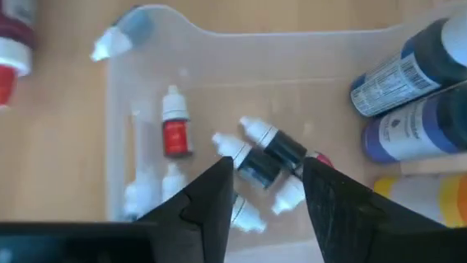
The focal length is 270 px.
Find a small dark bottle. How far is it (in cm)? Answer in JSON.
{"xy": [451, 123], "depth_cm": 12.9}
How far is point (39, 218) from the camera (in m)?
0.165
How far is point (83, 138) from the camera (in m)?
0.179
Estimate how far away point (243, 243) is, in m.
0.175
